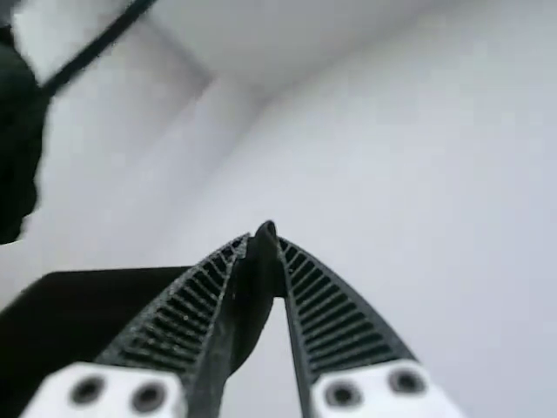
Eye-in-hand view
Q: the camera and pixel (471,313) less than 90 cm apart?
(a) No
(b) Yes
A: b
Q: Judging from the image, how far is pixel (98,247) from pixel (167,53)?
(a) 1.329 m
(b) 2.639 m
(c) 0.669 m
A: c
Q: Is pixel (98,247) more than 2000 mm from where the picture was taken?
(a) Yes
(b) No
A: b
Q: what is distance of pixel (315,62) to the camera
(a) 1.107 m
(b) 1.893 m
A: a
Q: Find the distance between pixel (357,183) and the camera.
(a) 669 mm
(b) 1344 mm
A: a
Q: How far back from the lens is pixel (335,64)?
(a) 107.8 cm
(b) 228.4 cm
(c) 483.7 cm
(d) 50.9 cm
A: a
